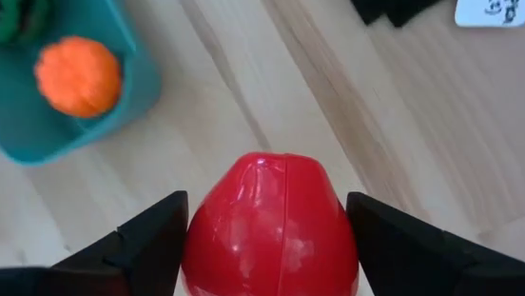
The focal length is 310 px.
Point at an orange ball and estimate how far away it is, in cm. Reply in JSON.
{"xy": [78, 76], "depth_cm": 18.6}
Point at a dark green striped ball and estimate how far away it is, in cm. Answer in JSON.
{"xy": [0, 9], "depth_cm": 17.6}
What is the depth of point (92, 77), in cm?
18.7
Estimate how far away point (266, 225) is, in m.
0.082
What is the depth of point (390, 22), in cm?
18.2
